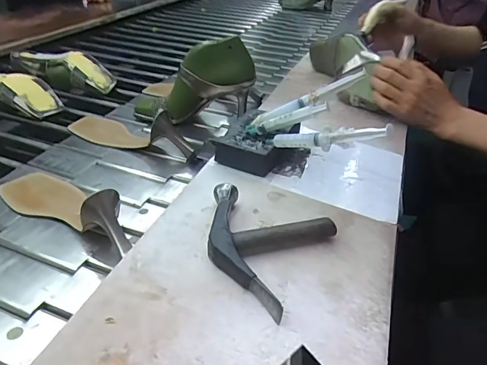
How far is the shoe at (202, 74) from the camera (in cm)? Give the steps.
Edges: (135, 103), (252, 89)
Physical span parallel to the image plane ≈ 21.7 cm
Apparent span = √((252 - 135)² + (103 - 89)²) = 118 px
Focal length ≈ 390 px
Distance = focal length · physical span / apparent span = 390 · 21.7 / 118 = 71.7 cm
